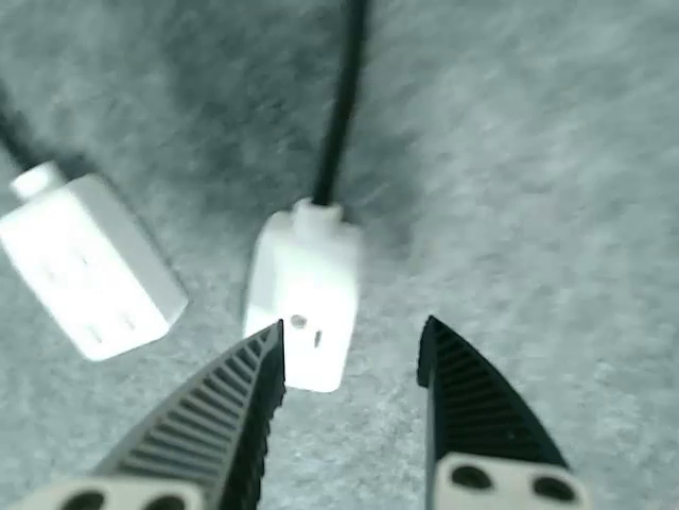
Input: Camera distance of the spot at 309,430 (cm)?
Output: I'd estimate 17.4cm.
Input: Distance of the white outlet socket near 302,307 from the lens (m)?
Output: Roughly 0.131m.
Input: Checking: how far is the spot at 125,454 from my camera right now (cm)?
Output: It's about 8.2cm away.
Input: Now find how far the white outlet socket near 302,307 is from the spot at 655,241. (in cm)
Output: Estimated: 10.4cm.
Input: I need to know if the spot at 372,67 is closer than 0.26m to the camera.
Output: Yes.
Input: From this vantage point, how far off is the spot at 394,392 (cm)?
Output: 16.5cm.
